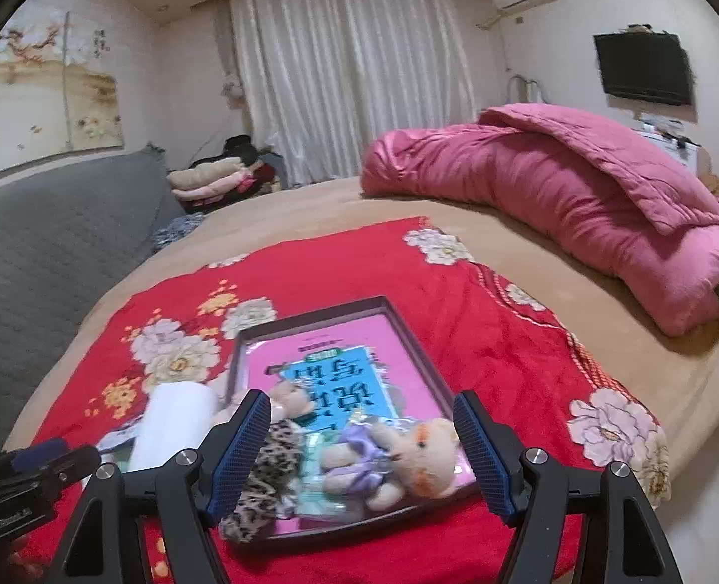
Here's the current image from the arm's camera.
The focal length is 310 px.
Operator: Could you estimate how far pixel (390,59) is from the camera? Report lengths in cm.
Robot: 231.9 cm.
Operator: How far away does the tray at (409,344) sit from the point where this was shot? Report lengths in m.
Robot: 0.376 m.
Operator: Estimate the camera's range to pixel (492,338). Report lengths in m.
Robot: 0.361 m.
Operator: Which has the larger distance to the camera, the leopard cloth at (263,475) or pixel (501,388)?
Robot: Pixel (501,388).
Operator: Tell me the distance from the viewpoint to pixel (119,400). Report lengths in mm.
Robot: 365 mm.
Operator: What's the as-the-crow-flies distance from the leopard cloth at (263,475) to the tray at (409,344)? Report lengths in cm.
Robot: 23.7 cm.
